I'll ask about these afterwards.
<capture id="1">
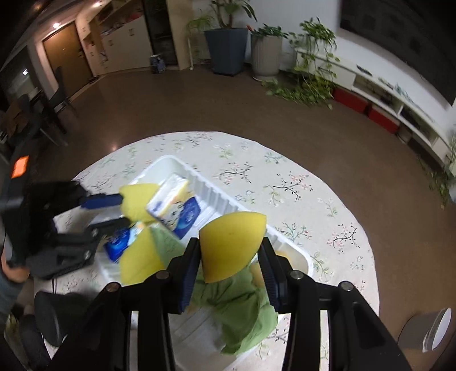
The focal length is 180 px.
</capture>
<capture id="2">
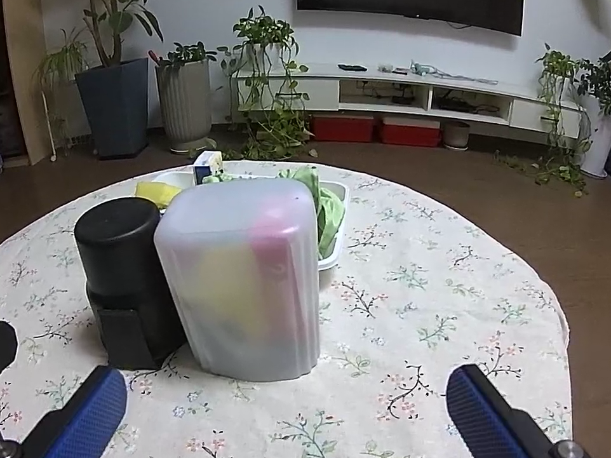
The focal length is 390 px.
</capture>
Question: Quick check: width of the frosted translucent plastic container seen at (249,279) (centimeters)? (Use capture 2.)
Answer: Approx. 9.8 cm

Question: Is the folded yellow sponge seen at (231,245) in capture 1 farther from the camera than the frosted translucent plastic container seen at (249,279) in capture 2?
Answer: No

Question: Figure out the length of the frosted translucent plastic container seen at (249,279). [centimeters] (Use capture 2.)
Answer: Approx. 14.8 cm

